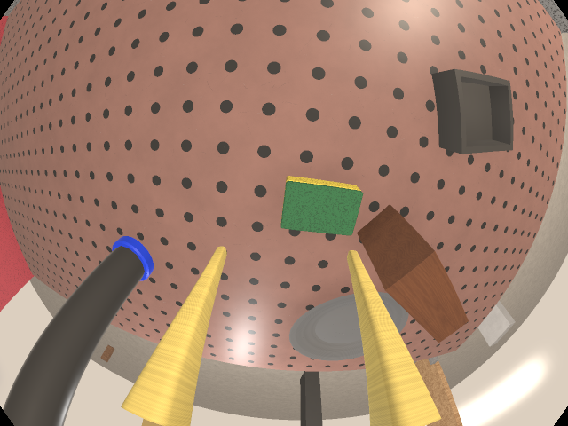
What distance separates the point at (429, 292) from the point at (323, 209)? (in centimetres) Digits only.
15.7
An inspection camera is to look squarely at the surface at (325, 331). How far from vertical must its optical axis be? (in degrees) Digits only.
0
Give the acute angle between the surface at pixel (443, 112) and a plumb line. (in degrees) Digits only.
0
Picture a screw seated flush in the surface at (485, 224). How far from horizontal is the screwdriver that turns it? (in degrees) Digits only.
90
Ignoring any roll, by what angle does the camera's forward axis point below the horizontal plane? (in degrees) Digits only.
65
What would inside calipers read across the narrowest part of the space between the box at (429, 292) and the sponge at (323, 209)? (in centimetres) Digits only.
2.0
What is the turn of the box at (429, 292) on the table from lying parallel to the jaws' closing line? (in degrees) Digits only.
43
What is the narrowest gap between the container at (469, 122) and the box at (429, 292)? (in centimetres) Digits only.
11.0
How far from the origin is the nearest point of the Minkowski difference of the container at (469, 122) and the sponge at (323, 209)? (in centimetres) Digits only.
13.7
